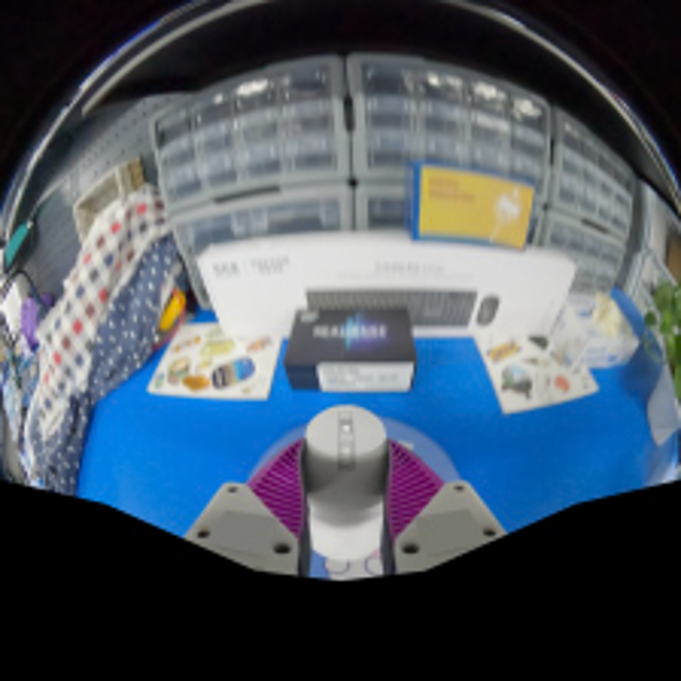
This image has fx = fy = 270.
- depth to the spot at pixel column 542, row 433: 24cm.
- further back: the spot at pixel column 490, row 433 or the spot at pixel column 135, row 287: The spot at pixel column 135, row 287.
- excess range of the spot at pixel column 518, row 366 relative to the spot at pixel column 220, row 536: 25cm.
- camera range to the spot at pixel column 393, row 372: 28cm.
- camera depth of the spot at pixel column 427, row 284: 31cm.
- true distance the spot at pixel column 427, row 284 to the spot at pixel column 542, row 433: 24cm.
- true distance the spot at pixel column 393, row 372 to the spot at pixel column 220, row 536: 24cm.
